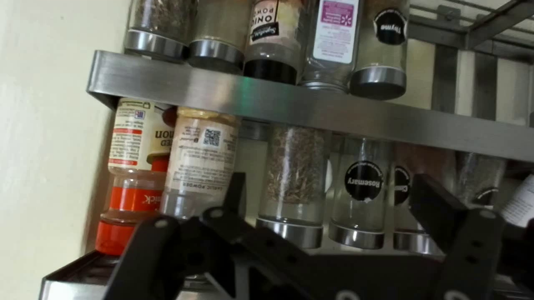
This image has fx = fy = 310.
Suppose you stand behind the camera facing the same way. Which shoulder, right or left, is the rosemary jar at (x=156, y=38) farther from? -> right
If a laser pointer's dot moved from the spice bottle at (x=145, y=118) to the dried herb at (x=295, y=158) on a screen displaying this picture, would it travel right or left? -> right
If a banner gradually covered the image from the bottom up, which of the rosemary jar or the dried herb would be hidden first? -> the dried herb
